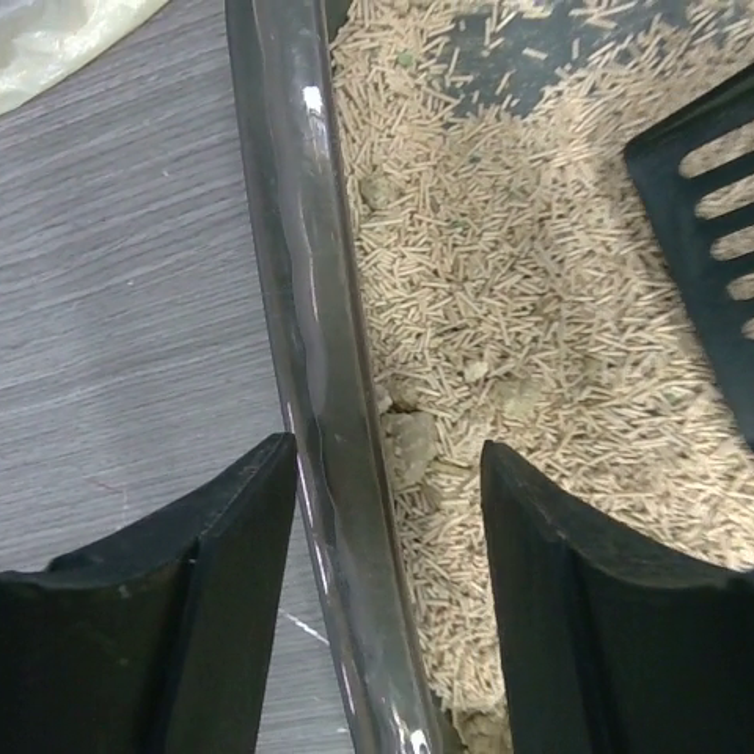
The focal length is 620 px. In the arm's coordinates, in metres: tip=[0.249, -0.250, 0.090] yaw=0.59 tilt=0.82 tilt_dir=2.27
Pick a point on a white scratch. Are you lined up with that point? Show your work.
White scratch: pixel (305, 629)
Spot straight below the gripper: (385, 450)
Offset right in the image ≈ -0.038 m
Offset up in the image ≈ -0.086 m
Image right, in the arm's axes = (cos(yaw), sin(yaw)) = (cos(0.59), sin(0.59)) = (0.831, 0.556)
Image up, in the arm's axes = (-sin(yaw), cos(yaw)) = (-0.556, 0.831)
Move = offset right × image right + offset up × image up = -0.038 × (0.831, 0.556) + (-0.086) × (-0.556, 0.831) = (0.016, -0.093) m
Target = tip + move = (0.249, -0.250) + (0.016, -0.093) = (0.265, -0.343) m
Length of the move = √(0.016² + (-0.093)²) = 0.094 m
Lined up (within 0.02 m)? 0.094 ≥ 0.02, so no
